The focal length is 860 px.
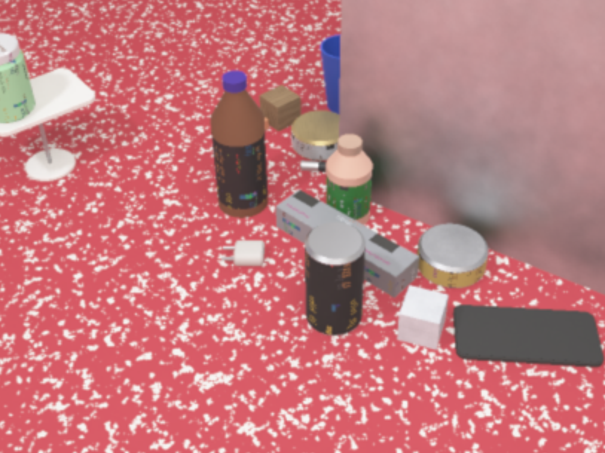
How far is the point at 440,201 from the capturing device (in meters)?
1.087

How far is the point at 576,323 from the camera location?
0.987 m

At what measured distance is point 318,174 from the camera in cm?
120.5

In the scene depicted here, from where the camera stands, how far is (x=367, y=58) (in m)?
1.016

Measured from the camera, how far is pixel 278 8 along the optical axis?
5.157ft

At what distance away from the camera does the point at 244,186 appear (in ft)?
3.618

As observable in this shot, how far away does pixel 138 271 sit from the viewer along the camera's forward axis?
106.8 centimetres

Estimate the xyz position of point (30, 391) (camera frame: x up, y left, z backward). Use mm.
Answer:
(-177, 293, -936)

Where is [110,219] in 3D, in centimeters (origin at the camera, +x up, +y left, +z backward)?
(1.0, 25.5, -114.1)

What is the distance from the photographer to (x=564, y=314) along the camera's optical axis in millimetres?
997

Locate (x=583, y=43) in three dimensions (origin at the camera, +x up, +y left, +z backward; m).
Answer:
(0.184, -0.283, -0.852)

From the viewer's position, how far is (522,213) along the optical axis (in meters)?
1.025

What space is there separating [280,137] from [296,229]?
0.225 meters
